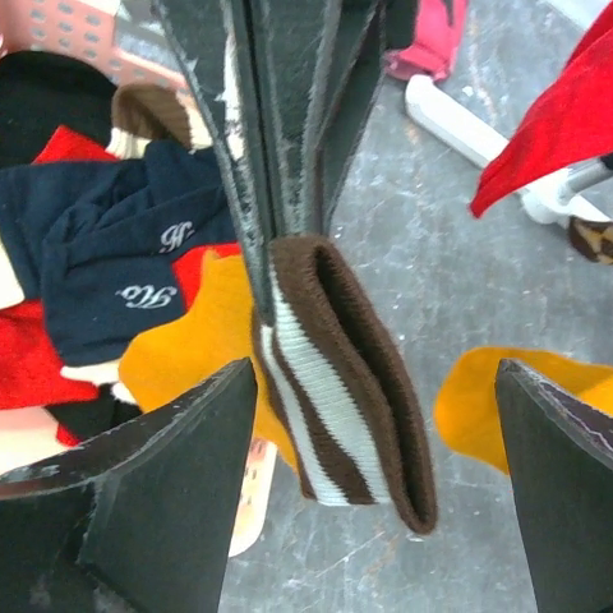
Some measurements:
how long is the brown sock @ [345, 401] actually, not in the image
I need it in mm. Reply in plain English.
62 mm end to end.
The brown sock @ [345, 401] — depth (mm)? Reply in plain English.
The depth is 118 mm.
